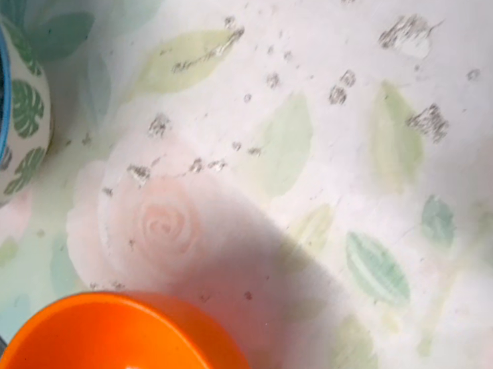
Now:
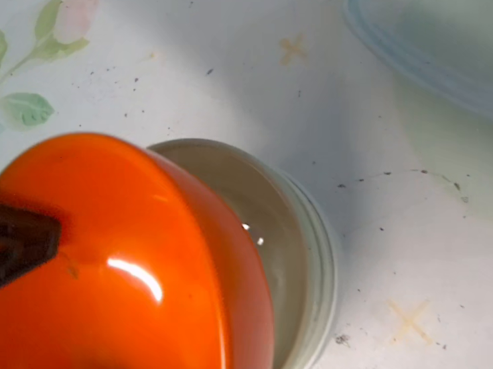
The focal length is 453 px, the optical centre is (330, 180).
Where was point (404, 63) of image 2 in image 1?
out of view
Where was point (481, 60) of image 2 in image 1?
out of view
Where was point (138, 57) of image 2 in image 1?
out of view
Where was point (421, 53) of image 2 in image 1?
out of view
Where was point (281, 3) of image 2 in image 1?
out of view
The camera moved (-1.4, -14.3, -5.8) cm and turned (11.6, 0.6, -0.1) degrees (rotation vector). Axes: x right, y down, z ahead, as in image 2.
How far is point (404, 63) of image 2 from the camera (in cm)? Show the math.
Match in image 1: out of view, so can't triangulate
Depth ≈ 29.6 cm
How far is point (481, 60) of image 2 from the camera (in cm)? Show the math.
Match in image 1: out of view, so can't triangulate
Depth ≈ 28.5 cm
